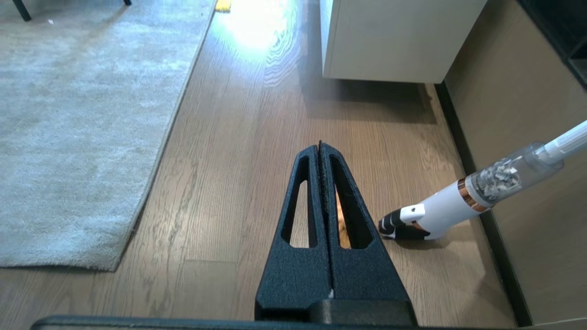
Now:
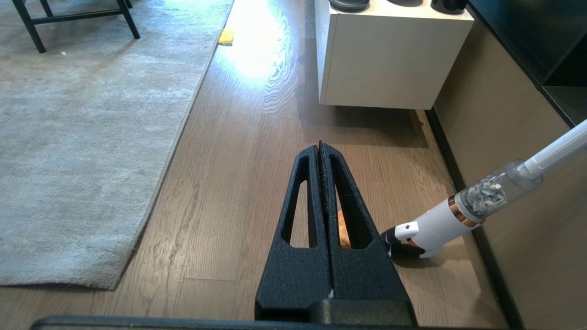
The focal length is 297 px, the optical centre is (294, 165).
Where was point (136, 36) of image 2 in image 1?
[127, 3]
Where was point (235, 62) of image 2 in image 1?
[234, 31]
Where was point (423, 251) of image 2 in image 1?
[427, 233]
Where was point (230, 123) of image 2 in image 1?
[229, 97]
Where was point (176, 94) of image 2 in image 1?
[171, 67]
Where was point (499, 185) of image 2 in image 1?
[514, 169]
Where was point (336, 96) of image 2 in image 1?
[341, 70]
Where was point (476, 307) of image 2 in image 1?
[480, 289]
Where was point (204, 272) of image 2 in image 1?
[205, 254]
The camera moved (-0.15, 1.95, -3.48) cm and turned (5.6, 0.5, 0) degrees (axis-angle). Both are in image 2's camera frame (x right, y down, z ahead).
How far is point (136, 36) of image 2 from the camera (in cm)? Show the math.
Same point in image 1: (127, 3)
Lens distortion: small
Without the rotation = (127, 3) rotated by (-5.6, -0.5, 0) degrees = (131, 38)
Shift in x = 131 - 136 = -5 px, too small to triangulate
Estimated depth: about 139.0 cm
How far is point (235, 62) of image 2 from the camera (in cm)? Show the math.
Same point in image 1: (234, 31)
Lens distortion: small
Without the rotation = (234, 31) rotated by (-5.6, -0.5, 0) degrees = (234, 64)
Shift in y = 64 - 62 = 2 px, too small to triangulate
Estimated depth: about 130.5 cm
